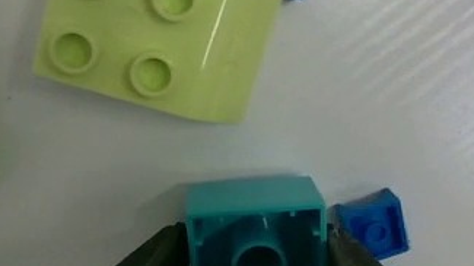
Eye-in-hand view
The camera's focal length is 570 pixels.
What's the z-distance of the yellow-green brick at (x=155, y=29) from the camera? Measure in inches. -> 5 in.
For alignment with the yellow-green brick at (x=155, y=29), is a rightward move of the end effector required? Return a boolean. -> False
